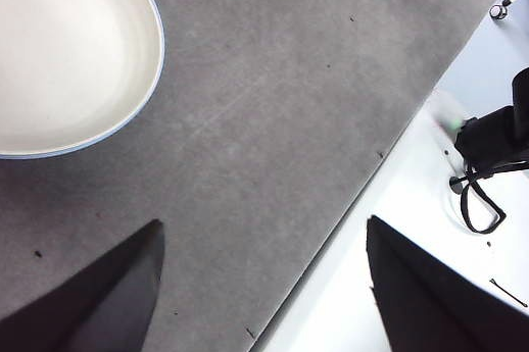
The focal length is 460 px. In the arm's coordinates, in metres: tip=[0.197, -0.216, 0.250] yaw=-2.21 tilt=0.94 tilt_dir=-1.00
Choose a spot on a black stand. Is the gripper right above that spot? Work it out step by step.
Black stand: at (525, 119)
Spot straight below the gripper: (120, 317)
Error right in the image ~ 0.334 m
Error up in the image ~ 0.177 m
Image right, in the arm's axes = (cos(yaw), sin(yaw)) = (cos(-2.21), sin(-2.21)) = (-0.597, -0.803)
Image up, in the arm's axes = (-sin(yaw), cos(yaw)) = (0.803, -0.597)
Move = error right * image right + error up * image up = 0.334 * (-0.597, -0.803) + 0.177 * (0.803, -0.597) = (-0.057, -0.374) m
Goal = tip + move = (0.197, -0.216) + (-0.057, -0.374) = (0.140, -0.590) m
Distance to move = sqrt((-0.057)**2 + (-0.374)**2) = 0.378 m
Lined up (within 0.02 m)? 0.378 >= 0.02, so no
